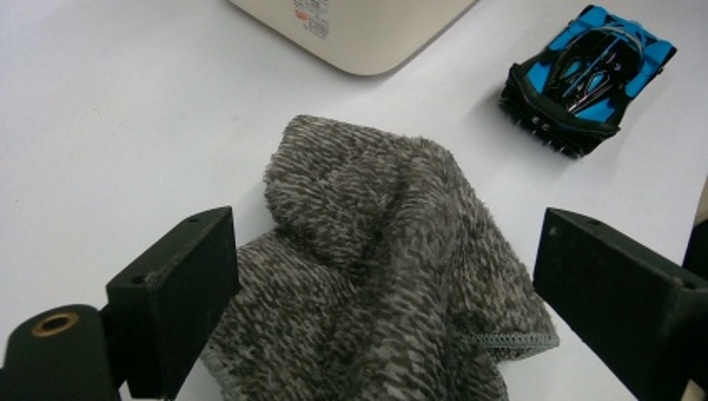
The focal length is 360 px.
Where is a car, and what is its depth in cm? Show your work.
Location: (571, 89)
Endpoints: (544, 47), (626, 107)
Size in pixels = √((626 - 544)² + (107 - 47)²) = 102 px
Physical size ≈ 6.2 cm
Depth = focal length · physical size / size in pixels = 360 · 6.2 / 102 = 21.9 cm
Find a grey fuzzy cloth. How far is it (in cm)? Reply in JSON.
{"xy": [381, 309], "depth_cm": 10.2}
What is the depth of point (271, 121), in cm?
22.7
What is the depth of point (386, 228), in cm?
13.6
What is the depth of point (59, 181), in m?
0.201
